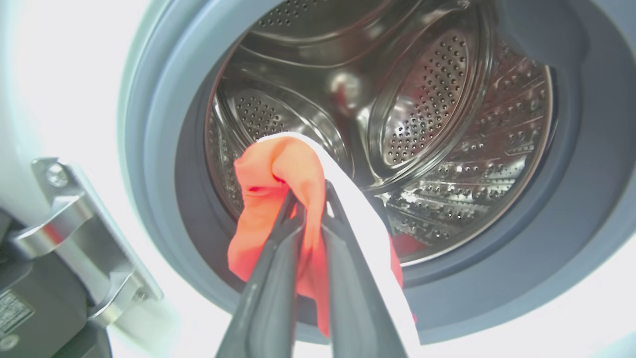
I want to know how far point <208, 223> is from the camera. Reply in plain English. Approximately 21.1 cm.
I want to know how far the drum at <427, 100> is from the camera. Reply in plain English. Approximately 51.1 cm.
I want to know how far point <487, 336> is from the camera. Reply in plain English. Approximately 24.4 cm.
I want to know how far point <97, 266> is from the camera. Reply in plain English. Approximately 18.3 cm.
I want to know how far the porthole at <159, 124> is from the camera. Reply in plain English. Approximately 13.8 cm.
I want to know how far point <333, 37> is from the camera. Reply in plain English. Approximately 44.4 cm.
